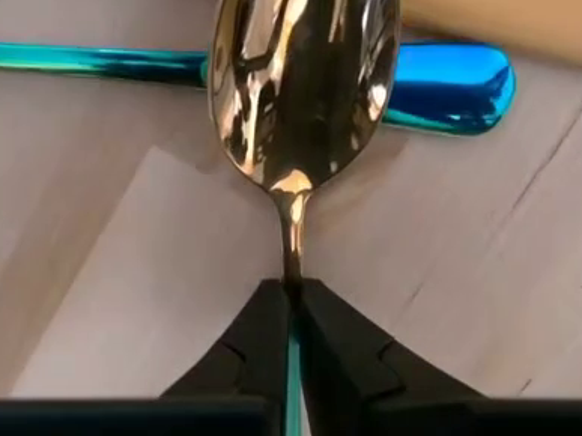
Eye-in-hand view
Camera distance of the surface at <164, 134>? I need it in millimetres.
101 mm

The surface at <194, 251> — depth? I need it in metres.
0.107 m

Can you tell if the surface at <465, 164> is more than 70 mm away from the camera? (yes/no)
yes

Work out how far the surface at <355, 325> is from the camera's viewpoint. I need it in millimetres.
83 mm

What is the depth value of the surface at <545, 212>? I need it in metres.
0.119 m

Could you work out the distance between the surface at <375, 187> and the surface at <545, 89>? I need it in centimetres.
4.3 cm

